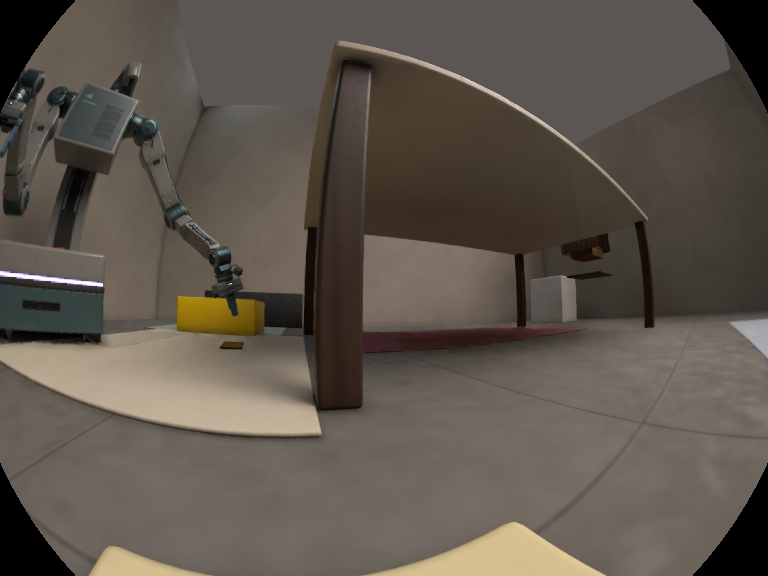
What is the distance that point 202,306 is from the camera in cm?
104.7

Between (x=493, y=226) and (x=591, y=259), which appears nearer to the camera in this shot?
(x=493, y=226)

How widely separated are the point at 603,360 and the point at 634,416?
0.402 metres

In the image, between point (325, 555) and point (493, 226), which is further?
point (493, 226)

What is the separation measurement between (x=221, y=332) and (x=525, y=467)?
130.2cm

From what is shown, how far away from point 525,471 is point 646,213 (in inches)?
136.32

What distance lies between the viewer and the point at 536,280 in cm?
255.4

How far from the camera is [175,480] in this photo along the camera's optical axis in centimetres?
10.9

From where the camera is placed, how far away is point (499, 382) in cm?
44.1

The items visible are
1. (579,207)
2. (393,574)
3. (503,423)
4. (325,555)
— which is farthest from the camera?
(579,207)

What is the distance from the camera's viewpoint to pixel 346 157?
35.9 centimetres

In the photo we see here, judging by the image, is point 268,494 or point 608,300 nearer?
point 268,494

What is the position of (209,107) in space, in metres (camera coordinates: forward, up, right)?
(1.993, 2.169, -2.097)

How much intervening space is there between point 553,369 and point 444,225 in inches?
44.94

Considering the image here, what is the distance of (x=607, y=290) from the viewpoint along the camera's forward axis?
232.0 centimetres

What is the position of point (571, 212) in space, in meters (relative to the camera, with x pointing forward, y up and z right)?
(1.079, 0.410, 1.019)

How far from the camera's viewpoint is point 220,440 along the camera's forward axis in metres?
0.193

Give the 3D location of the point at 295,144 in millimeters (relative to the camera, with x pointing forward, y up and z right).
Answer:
(2326, 1546, -953)

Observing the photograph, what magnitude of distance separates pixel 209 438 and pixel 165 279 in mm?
2503

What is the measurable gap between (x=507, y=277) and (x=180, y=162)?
416.0 cm

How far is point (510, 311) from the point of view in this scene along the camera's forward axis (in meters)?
3.046

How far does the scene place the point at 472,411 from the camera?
0.312m

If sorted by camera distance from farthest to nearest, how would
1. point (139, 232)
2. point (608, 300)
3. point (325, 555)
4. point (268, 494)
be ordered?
point (608, 300) → point (139, 232) → point (268, 494) → point (325, 555)
